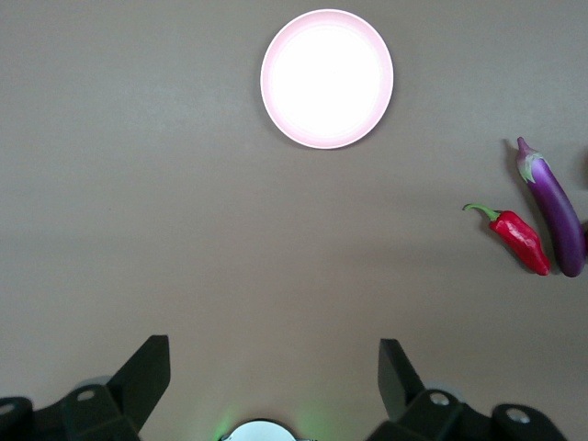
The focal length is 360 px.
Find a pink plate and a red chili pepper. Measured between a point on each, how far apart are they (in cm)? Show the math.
Pink plate: at (327, 73), depth ≈ 54.4 cm
Red chili pepper: at (515, 231), depth ≈ 56.0 cm
Difference in the image plane ≈ 38.7 cm
Depth difference = 56.0 - 54.4 = 1.6 cm
Straight-line distance = sqrt(difference in the image plane^2 + depth difference^2) = sqrt(38.7^2 + 1.6^2) = 38.7 cm
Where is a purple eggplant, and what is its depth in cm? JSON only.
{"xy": [562, 220], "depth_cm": 55.1}
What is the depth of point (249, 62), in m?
0.553
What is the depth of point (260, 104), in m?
0.566
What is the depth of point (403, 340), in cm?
64.4
